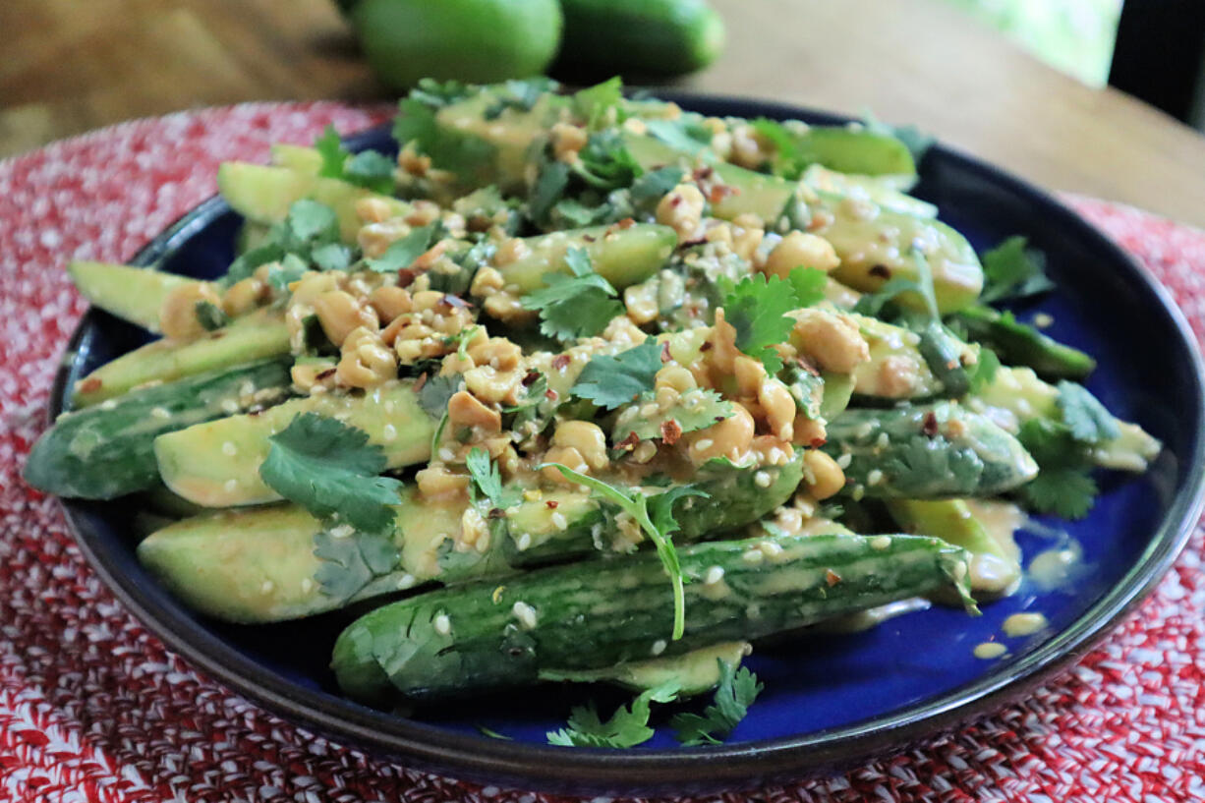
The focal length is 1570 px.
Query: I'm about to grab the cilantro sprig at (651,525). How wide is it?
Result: around 1.3 cm
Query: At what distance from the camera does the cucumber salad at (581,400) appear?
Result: around 31.9 cm
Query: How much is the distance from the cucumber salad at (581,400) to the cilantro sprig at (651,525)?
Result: around 4.2 cm
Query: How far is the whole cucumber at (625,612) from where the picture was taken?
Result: around 29.5 cm
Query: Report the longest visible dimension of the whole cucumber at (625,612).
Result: around 12.2 cm
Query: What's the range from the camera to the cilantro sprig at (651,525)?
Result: around 28.6 cm
